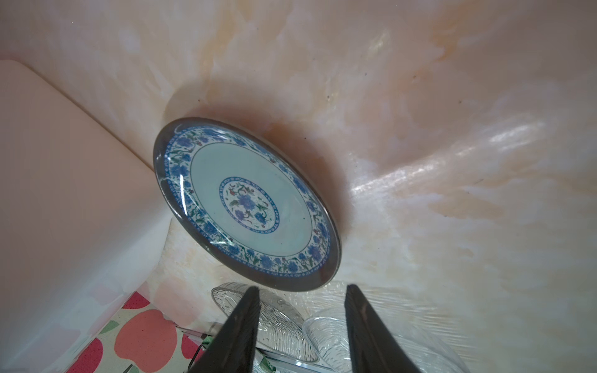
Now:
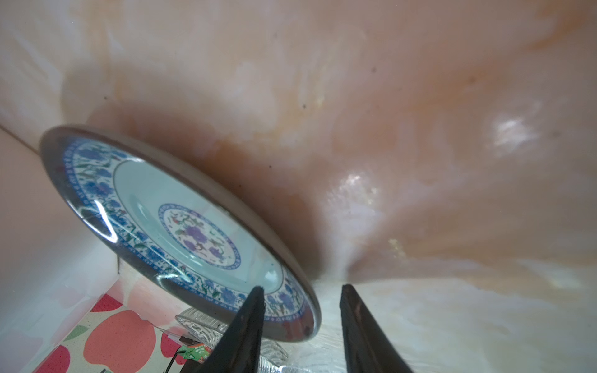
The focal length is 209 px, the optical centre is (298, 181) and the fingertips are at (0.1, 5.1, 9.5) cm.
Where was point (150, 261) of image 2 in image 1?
[205, 234]
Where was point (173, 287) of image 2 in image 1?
[222, 257]
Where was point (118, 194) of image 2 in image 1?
[190, 176]
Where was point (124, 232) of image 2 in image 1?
[190, 208]
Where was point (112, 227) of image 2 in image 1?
[184, 203]
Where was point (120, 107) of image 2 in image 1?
[208, 106]
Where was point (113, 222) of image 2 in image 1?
[185, 199]
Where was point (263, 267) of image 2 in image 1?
[296, 224]
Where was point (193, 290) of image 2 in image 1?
[237, 259]
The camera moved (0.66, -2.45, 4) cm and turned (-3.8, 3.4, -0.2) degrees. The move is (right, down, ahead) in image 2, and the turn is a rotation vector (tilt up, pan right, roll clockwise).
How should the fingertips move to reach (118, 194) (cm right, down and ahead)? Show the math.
Same point in image 1: (190, 176)
Lens distortion: small
Corrected for the turn = (190, 176) rotated by (3.8, -3.4, 0.2) degrees = (173, 161)
Shift in x = 173 - 118 = 55 px
Pixels from centre = 173 - 298 = -125 px
Depth = (focal length * move right - pixels from centre * move ahead) / shift = (209 * 0.66 - (-125) * 4) / 55 = (137.94 - (-500)) / 55 = 637.94 / 55 = 11.6 cm
Right of the camera = (x - centre x) * depth / focal length = (118 - 298) * 11.6 / 209 = -10.0 cm
Down from the camera = (y - centre y) * depth / focal length = (194 - 181) * 11.6 / 209 = 0.7 cm
Offset = (right, down, depth) - fingertips = (-10.0, 0.7, 11.6) - (0.1, 5.1, 9.5) = (-10.1, -4.4, 2.1) cm
Between the fingers? no
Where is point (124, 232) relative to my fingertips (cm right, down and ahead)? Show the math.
Same point in image 1: (190, 208)
Lens distortion: small
Corrected for the turn = (190, 208) rotated by (3.8, -3.4, 0.2) degrees = (174, 194)
Shift in x = 174 - 124 = 50 px
Pixels from centre = 174 - 298 = -124 px
Depth = (focal length * move right - pixels from centre * move ahead) / shift = (209 * 0.66 - (-124) * 4) / 50 = (137.94 - (-496)) / 50 = 633.94 / 50 = 12.7 cm
Right of the camera: about -10.6 cm
Down from the camera: about 2.9 cm
Offset = (right, down, depth) - fingertips = (-10.6, 2.9, 12.7) - (0.1, 5.1, 9.5) = (-10.7, -2.2, 3.2) cm
Between the fingers? no
